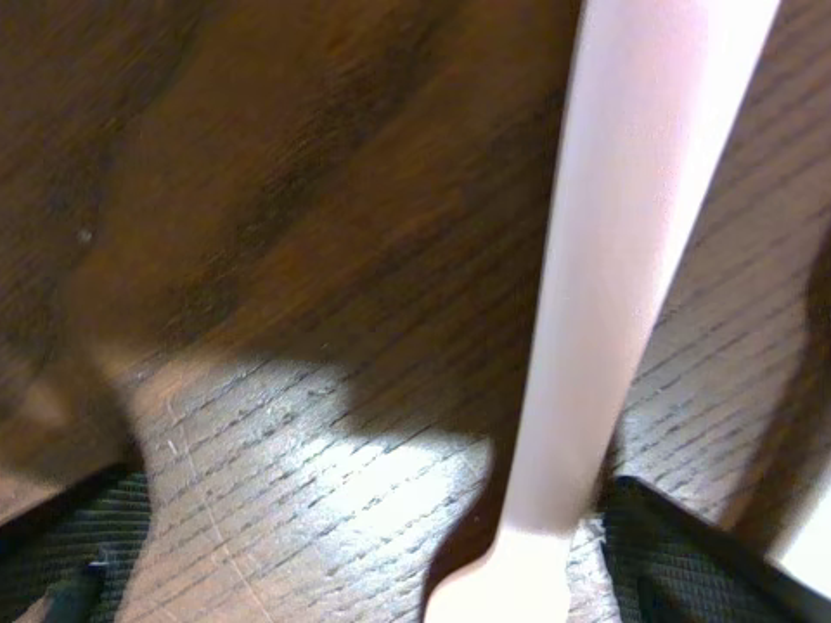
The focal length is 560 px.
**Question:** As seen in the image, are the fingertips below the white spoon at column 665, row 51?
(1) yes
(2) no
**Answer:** (1)

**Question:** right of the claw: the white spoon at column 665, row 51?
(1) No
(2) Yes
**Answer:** (2)

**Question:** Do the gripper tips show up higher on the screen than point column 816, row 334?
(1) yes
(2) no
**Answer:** (2)

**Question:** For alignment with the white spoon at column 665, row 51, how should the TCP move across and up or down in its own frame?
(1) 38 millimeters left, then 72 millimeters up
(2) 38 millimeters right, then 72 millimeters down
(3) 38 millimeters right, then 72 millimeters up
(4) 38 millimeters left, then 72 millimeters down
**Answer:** (3)

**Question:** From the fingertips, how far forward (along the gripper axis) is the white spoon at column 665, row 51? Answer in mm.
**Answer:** 7 millimeters

